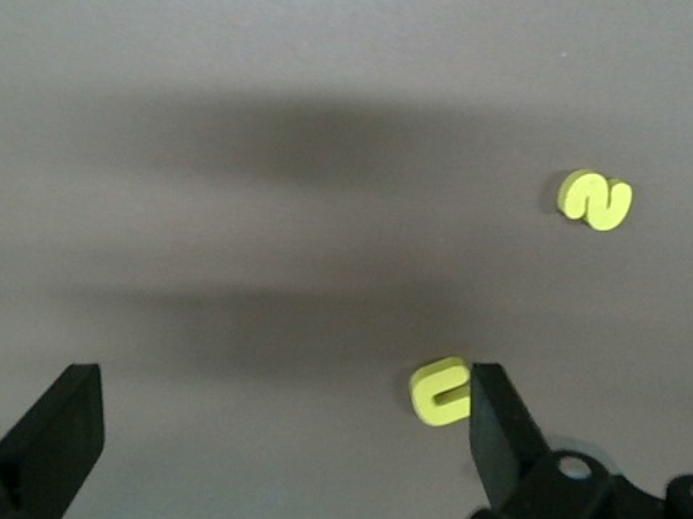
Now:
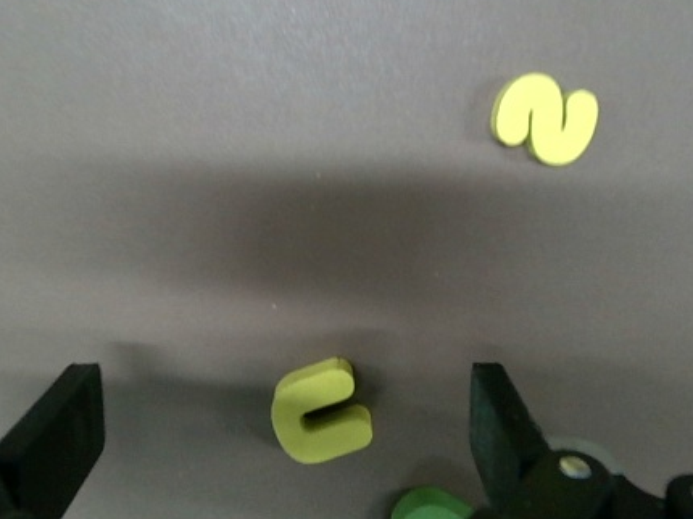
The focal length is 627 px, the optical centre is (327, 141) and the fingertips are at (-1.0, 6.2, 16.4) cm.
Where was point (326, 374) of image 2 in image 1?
[448, 369]
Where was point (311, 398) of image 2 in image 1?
[438, 385]
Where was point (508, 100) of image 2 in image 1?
[572, 190]
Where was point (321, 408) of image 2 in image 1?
[441, 389]
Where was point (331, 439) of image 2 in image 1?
[451, 410]
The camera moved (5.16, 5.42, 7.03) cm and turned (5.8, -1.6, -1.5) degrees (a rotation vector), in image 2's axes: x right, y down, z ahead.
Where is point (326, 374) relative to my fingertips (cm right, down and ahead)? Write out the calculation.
Same point in image 1: (448, 369)
Lens distortion: small
Corrected for the turn = (448, 369) rotated by (-5.8, 1.6, 1.5) degrees = (465, 449)
Shift in x = 465 - 326 = 139 px
Pixels from centre = 465 - 327 = 138 px
Depth = (focal length · move right - pixels from centre · move ahead) / shift = (627 · 5.16 - 138 · 7.03) / 139 = (3235.32 - 970.14) / 139 = 2265.18 / 139 = 16.3 cm
Right of the camera = (x - centre x) · depth / focal length = (326 - 327) · 16.3 / 627 = 0.0 cm
Down from the camera = (y - centre y) · depth / focal length = (374 - 141) · 16.3 / 627 = 6.1 cm
From the fingertips = (right, down, depth) - fingertips = (0.0, 6.1, 16.3) - (-1.0, 6.2, 16.4) = (1.0, -0.1, -0.1) cm
If I closed now, would that point be between the fingertips? yes
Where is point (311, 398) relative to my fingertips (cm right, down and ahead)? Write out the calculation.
Same point in image 1: (438, 385)
Lens distortion: small
Corrected for the turn = (438, 385) rotated by (-5.8, 1.6, 1.5) degrees = (454, 466)
Shift in x = 454 - 311 = 143 px
Pixels from centre = 454 - 327 = 127 px
Depth = (focal length · move right - pixels from centre · move ahead) / shift = (627 · 5.16 - 127 · 7.03) / 143 = (3235.32 - 892.81) / 143 = 2342.51 / 143 = 16.4 cm
Right of the camera = (x - centre x) · depth / focal length = (311 - 327) · 16.4 / 627 = -0.4 cm
Down from the camera = (y - centre y) · depth / focal length = (398 - 141) · 16.4 / 627 = 6.7 cm
From the fingertips = (right, down, depth) - fingertips = (-0.4, 6.7, 16.4) - (-1.0, 6.2, 16.4) = (0.6, 0.5, 0.0) cm
If I closed now, would that point be between the fingertips? yes
